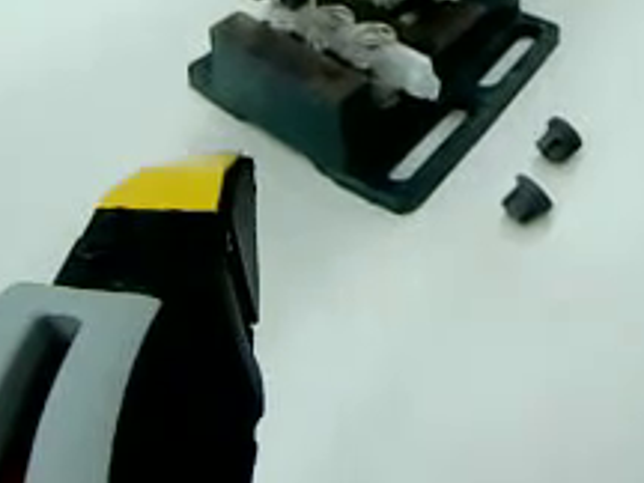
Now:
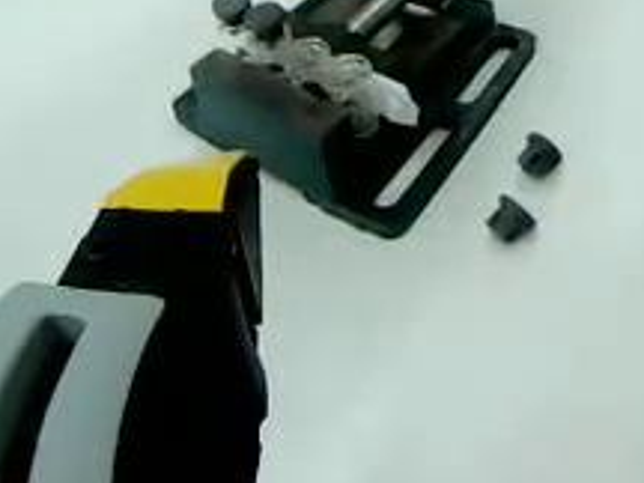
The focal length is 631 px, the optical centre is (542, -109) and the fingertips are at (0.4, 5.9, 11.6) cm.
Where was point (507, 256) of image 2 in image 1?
[521, 237]
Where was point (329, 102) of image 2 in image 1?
[350, 69]
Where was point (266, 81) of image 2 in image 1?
[287, 48]
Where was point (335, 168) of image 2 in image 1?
[351, 137]
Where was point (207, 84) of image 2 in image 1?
[225, 49]
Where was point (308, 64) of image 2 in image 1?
[331, 29]
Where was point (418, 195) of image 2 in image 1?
[432, 173]
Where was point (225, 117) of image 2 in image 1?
[240, 83]
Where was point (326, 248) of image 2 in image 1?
[335, 222]
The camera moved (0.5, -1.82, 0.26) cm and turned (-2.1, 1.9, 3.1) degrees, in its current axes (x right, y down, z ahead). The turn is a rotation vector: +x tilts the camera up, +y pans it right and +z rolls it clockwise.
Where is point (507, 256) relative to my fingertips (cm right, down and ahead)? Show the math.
Match in image 1: (521, 237)
Lens distortion: too large to triangulate
Depth ≈ 22.0 cm
Right of the camera ≈ -1.4 cm
Down from the camera ≈ 14.5 cm
Offset = (right, down, depth) - fingertips = (-1.4, 14.5, 22.0) - (0.4, 5.9, 11.6) = (-1.8, 8.6, 10.4) cm
Would closing now pinch that exact spot? no
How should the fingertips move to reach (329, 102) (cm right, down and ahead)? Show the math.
Match in image 1: (350, 69)
Lens distortion: too large to triangulate
Depth ≈ 23.3 cm
Right of the camera ≈ -8.6 cm
Down from the camera ≈ 8.5 cm
Offset = (right, down, depth) - fingertips = (-8.6, 8.5, 23.3) - (0.4, 5.9, 11.6) = (-9.0, 2.6, 11.7) cm
Would closing now pinch that exact spot? no
